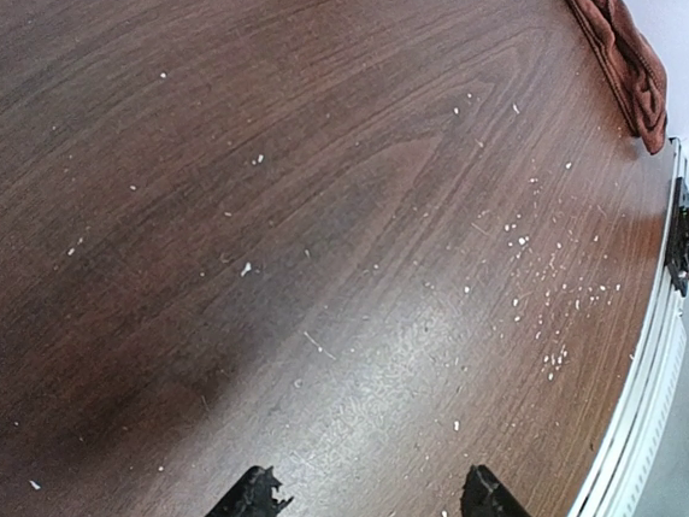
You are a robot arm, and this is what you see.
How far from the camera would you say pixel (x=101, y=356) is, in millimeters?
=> 127 mm
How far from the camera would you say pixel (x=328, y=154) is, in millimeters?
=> 184 mm
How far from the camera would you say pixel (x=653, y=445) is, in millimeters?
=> 307 mm
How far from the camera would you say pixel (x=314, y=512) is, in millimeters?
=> 151 mm
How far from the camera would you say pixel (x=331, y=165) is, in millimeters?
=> 184 mm
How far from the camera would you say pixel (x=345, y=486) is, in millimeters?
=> 160 mm
